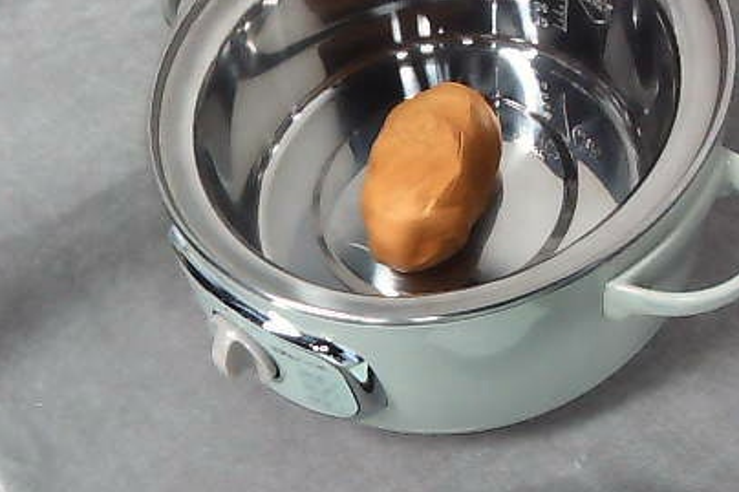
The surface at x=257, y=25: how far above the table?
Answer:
11.2 cm
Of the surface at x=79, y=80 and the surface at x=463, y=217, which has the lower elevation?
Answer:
The surface at x=79, y=80
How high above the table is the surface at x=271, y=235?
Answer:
4.6 cm
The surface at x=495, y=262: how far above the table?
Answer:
3.7 cm
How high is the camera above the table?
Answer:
39.7 cm
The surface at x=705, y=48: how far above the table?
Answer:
13.1 cm
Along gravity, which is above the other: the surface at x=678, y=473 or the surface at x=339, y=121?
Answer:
The surface at x=339, y=121
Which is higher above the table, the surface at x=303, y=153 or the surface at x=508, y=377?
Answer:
The surface at x=508, y=377
